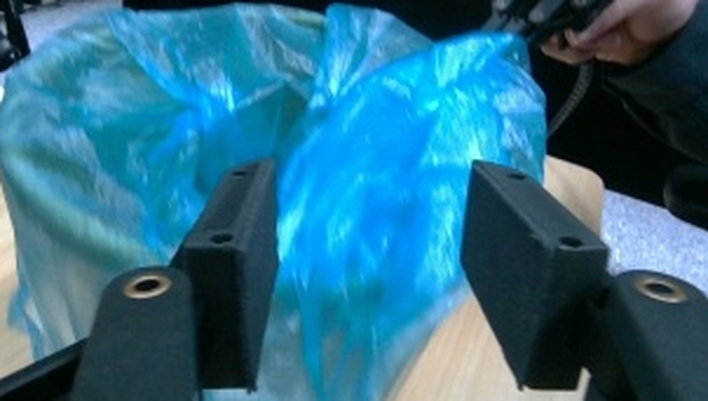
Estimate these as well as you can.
The surface at (559,8) further away than the surface at (205,111)?
Options: No | Yes
Yes
Judging from the image, how far is the surface at (266,181) from the surface at (111,331)?
Options: 2.5 centimetres | 4.4 centimetres
4.4 centimetres
How far into the scene is the surface at (645,374), counting from the camera?
Options: 6.0 centimetres | 9.9 centimetres
6.0 centimetres
Is the gap between the camera and the surface at (266,181) smaller than 17 centimetres?
Options: No | Yes
Yes
Along the viewing direction, how far away is the surface at (111,331)?
Options: 6.0 centimetres | 2.9 centimetres
6.0 centimetres
Please identify which of the surface at (500,359) and the surface at (622,207) is nearest the camera.
Options: the surface at (500,359) | the surface at (622,207)
the surface at (500,359)
